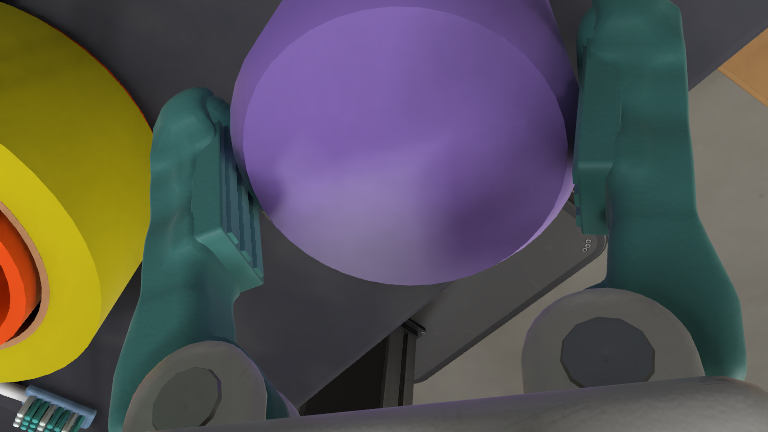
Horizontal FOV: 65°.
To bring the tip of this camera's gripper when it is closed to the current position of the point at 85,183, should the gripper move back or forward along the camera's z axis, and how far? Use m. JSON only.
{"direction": "forward", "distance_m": 0.035}

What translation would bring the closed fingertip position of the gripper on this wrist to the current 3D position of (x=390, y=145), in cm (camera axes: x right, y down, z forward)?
(-0.2, 1.4, -1.7)

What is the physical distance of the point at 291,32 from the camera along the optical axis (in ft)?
0.309

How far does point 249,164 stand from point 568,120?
0.181 ft

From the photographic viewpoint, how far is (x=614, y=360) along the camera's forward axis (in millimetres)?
63

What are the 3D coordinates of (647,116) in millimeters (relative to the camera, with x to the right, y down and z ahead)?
(38, -14, 88)

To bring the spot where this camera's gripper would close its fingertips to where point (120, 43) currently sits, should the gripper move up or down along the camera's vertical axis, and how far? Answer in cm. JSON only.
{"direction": "up", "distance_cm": 2.4}

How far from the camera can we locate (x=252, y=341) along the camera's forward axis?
0.809 ft

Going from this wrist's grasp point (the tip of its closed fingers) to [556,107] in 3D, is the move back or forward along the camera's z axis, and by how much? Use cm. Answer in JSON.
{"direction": "back", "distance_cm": 2.4}

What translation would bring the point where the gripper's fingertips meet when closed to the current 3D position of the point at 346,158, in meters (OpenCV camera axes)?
(-0.010, 0.016, -0.015)

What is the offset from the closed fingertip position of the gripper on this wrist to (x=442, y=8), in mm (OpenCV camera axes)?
(5, -5, -31)

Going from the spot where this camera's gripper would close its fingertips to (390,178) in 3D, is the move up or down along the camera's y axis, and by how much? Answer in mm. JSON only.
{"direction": "down", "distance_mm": 19}

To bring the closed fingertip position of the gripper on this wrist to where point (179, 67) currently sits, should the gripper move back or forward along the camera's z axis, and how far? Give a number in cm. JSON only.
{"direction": "forward", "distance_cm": 5.8}

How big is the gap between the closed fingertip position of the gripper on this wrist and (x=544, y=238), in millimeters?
741

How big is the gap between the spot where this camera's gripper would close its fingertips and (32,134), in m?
0.092

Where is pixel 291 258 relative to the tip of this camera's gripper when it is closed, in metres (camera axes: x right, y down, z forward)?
(-0.037, 0.041, 0.098)

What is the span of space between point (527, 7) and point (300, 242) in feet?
0.193

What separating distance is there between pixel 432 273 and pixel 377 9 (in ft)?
0.173

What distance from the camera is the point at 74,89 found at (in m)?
0.163

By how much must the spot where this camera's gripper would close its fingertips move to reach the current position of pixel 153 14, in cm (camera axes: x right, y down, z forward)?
(-6.8, -3.1, 5.0)
